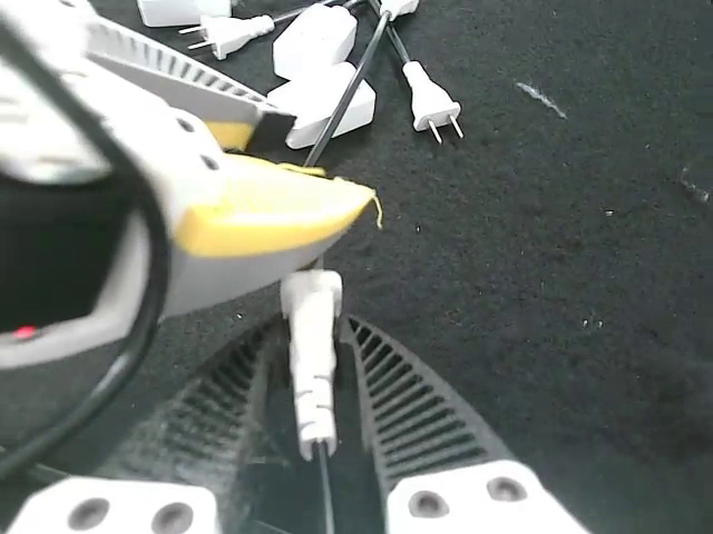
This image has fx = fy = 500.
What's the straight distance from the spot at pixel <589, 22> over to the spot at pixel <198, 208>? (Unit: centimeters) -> 33.3 centimeters
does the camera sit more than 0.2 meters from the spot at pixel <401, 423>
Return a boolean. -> False
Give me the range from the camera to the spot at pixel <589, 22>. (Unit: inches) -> 12.7 inches
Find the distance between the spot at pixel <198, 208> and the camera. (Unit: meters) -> 0.077 meters
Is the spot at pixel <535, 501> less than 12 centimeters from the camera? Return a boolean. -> True
